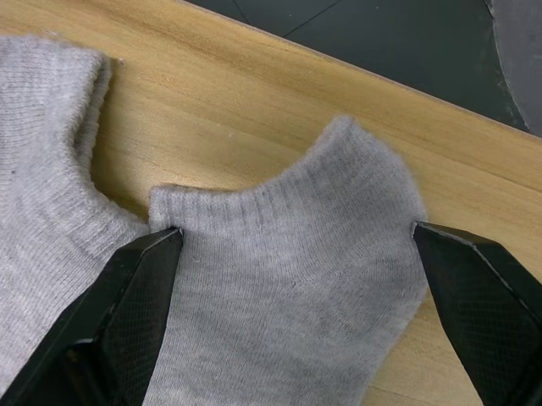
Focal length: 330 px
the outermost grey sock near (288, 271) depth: 102 millimeters.
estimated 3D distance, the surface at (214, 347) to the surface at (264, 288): 25 millimeters.
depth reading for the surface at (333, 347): 107 millimeters.
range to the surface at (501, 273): 66 millimeters.
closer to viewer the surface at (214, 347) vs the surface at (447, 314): The surface at (447, 314).
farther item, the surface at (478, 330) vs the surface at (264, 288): The surface at (264, 288).
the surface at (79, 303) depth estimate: 61 millimeters.
